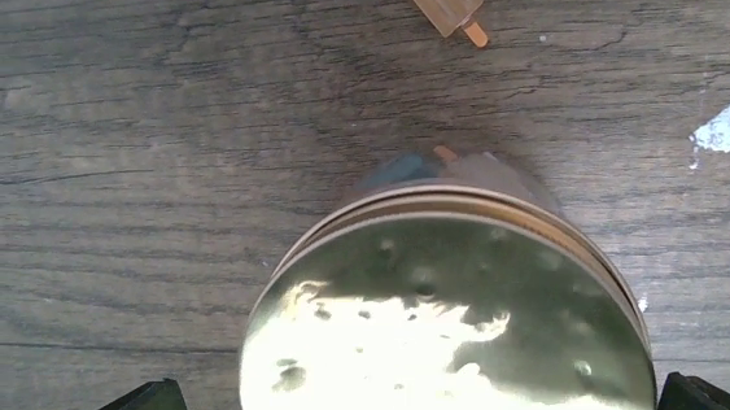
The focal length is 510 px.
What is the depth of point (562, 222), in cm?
9.9
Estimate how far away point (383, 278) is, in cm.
9.2
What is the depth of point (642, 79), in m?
0.14
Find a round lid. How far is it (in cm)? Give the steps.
Pixel: (445, 375)
Edge pixels: (241, 371), (652, 371)
Span in pixels = 652 − 241 = 411 px
True span ≈ 7.9 cm
Distance = focal length × true span ÷ span in pixels = 510 × 7.9 ÷ 411 = 9.8 cm
